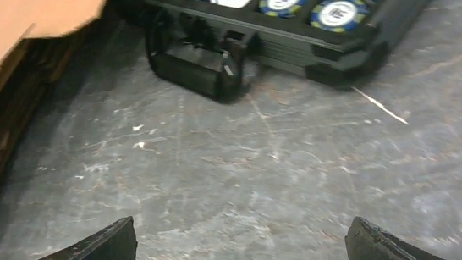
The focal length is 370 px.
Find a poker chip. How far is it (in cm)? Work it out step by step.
Position in the image: (339, 13)
Endpoints: (311, 13), (367, 13)
Size in pixels = 367 − 311 = 56 px
Actual size ≈ 4.3 cm
Distance from the camera = focal length × actual size / size in pixels = 370 × 4.3 / 56 = 28.4 cm
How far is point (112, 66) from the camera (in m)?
0.450
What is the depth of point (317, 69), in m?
0.289
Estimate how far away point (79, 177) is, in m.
0.374
